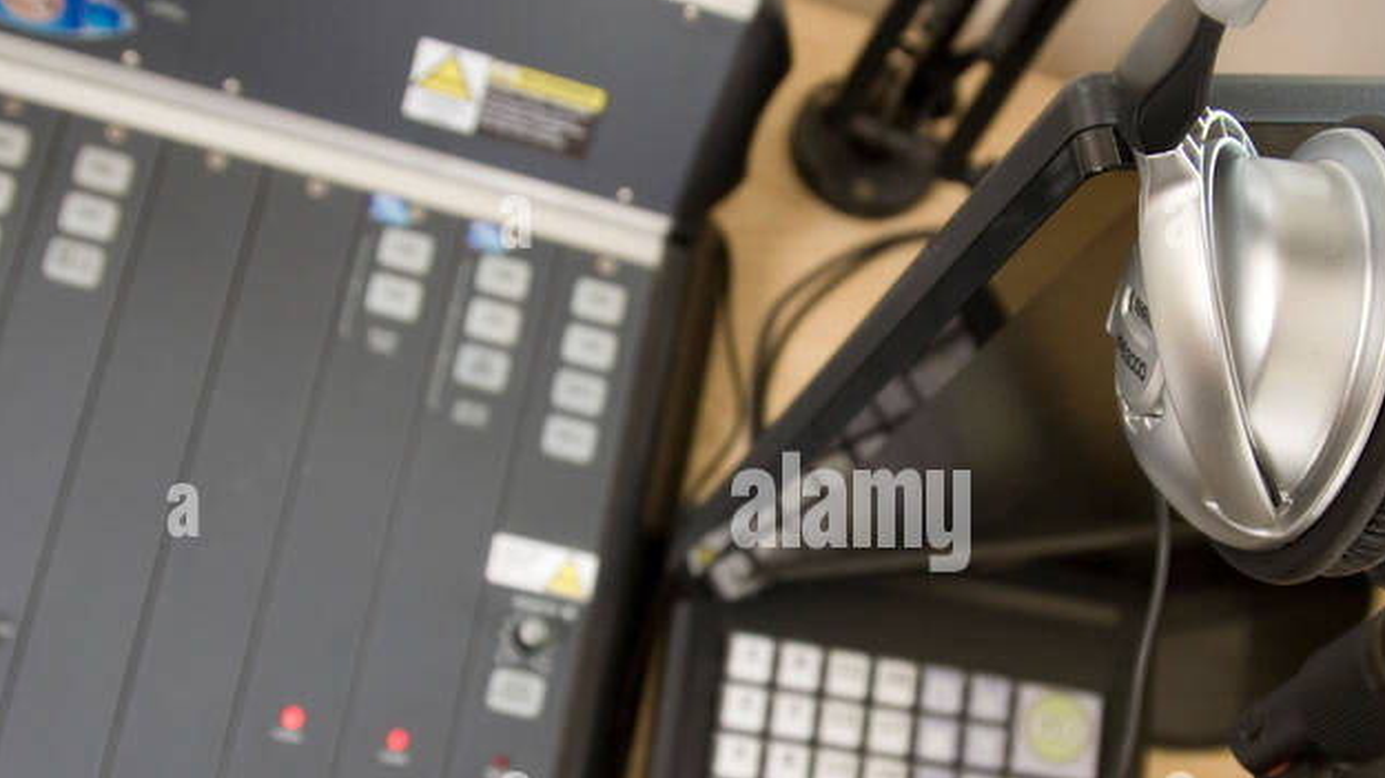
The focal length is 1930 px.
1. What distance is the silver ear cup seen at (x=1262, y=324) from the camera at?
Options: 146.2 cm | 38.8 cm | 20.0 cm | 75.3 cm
38.8 cm
